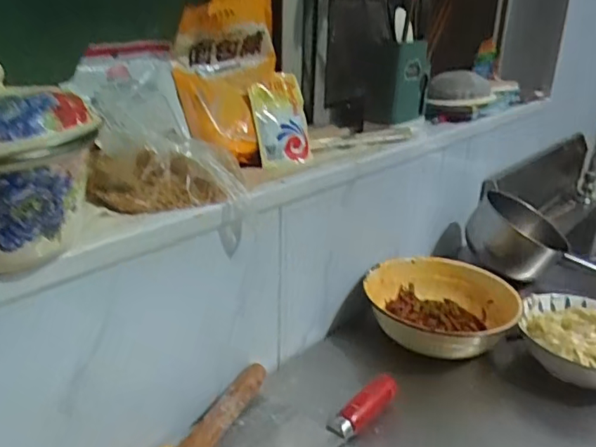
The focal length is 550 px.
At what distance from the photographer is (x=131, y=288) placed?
50.7 cm

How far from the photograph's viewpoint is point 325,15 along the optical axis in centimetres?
77.6

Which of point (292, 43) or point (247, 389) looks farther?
point (292, 43)

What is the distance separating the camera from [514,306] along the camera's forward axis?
0.76m

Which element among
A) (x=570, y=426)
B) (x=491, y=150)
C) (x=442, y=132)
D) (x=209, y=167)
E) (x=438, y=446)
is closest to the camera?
(x=209, y=167)

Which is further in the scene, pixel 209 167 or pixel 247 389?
pixel 247 389

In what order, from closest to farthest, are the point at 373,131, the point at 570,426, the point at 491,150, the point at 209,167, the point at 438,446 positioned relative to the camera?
the point at 209,167, the point at 438,446, the point at 570,426, the point at 373,131, the point at 491,150

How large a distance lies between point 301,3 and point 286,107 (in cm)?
16.0

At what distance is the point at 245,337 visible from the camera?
639 mm

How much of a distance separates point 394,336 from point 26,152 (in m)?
0.51

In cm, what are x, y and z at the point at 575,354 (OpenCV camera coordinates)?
(33.3, 15.8, 65.8)

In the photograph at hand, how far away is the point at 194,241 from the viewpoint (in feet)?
1.75

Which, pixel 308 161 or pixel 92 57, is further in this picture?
pixel 308 161

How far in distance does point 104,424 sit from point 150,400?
0.05 meters

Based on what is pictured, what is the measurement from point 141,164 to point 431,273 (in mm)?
497

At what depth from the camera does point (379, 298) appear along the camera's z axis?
2.693 ft

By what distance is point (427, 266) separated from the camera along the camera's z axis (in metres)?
0.85

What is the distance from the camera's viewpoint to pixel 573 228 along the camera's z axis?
1.26 metres

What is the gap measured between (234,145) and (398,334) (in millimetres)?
320

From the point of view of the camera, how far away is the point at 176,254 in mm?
527

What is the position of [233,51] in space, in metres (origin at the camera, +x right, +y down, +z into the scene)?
(-0.079, -0.212, 0.675)

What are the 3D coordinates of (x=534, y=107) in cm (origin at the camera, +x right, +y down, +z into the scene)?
(49.7, -24.4, 115.0)

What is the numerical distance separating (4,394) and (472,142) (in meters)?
0.78
